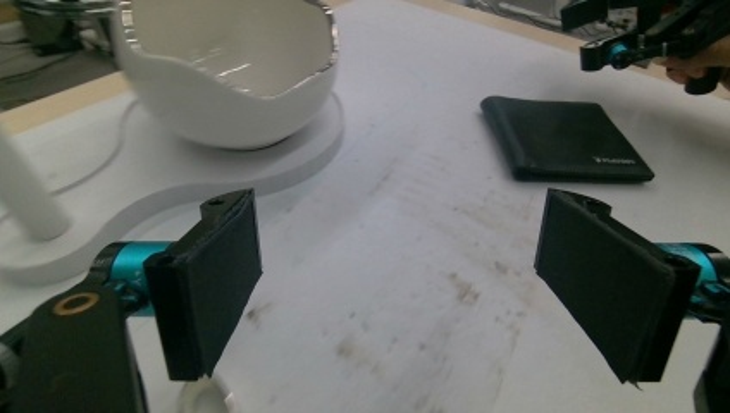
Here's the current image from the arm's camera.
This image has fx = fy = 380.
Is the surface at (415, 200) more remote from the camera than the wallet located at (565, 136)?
no

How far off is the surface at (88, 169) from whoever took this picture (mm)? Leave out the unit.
240

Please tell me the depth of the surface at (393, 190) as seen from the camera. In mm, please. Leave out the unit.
265

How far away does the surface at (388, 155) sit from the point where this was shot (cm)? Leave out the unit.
29.2

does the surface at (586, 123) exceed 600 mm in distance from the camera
no

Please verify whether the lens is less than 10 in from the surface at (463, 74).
no

